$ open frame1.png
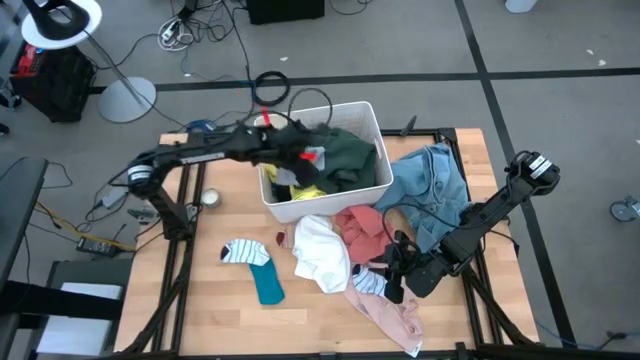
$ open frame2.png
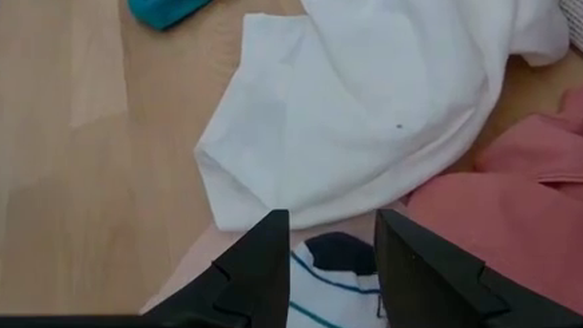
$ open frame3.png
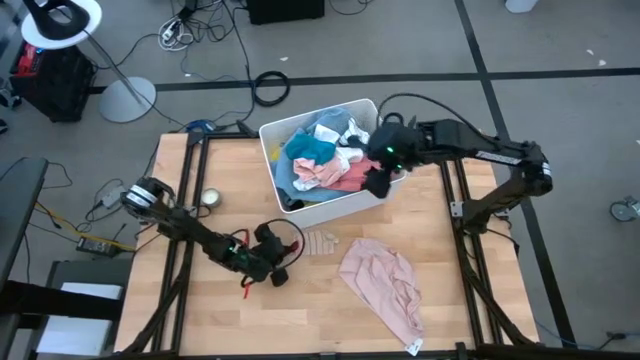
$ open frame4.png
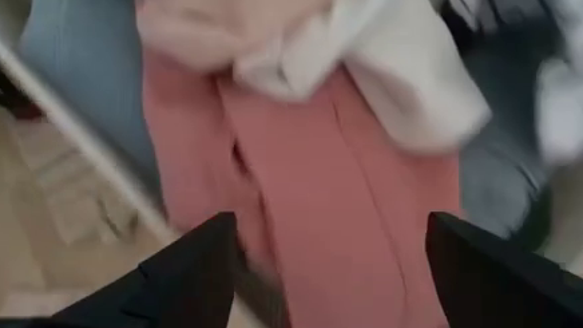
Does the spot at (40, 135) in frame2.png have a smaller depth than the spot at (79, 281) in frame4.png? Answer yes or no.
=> Yes.
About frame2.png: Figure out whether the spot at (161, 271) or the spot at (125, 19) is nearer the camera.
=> spot at (161, 271)
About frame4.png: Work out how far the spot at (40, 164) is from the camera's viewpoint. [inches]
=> 15.2
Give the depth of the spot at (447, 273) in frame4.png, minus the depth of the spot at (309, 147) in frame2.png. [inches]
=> -5.6
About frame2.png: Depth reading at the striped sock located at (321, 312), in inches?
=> 7.8
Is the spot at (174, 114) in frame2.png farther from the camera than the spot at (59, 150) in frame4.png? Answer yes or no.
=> No.
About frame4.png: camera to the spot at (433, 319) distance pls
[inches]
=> 6.8
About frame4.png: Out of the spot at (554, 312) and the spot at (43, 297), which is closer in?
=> spot at (554, 312)
